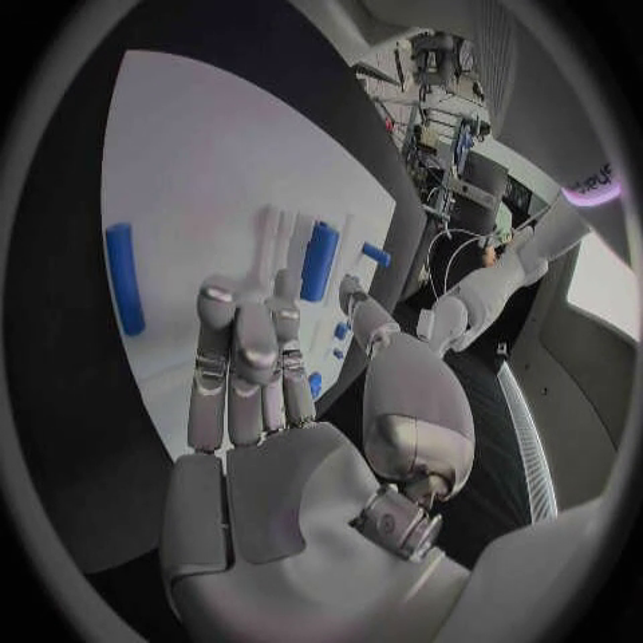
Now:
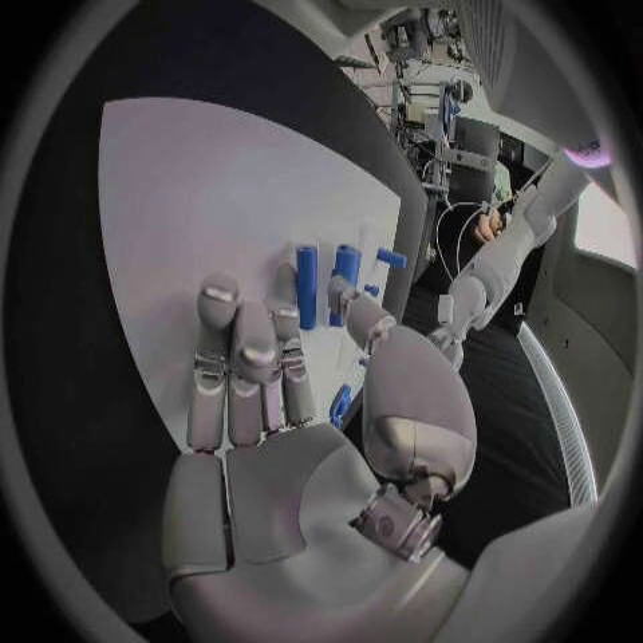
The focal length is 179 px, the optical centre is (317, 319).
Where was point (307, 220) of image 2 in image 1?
[296, 188]
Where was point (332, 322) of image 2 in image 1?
[307, 291]
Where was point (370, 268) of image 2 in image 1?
[353, 258]
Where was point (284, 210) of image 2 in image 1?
[276, 173]
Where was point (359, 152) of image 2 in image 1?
[358, 145]
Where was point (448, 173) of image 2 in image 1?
[452, 202]
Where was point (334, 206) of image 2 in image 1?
[324, 186]
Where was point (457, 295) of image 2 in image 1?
[438, 312]
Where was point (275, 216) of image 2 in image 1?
[266, 175]
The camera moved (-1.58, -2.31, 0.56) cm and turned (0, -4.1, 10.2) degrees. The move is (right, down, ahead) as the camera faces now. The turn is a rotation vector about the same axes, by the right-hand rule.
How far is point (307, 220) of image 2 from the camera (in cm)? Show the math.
Same point in image 1: (296, 188)
Lens distortion: too large to triangulate
Depth ≈ 13.4 cm
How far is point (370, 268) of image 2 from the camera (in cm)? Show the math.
Same point in image 1: (353, 258)
Lens distortion: too large to triangulate
Depth ≈ 25.1 cm
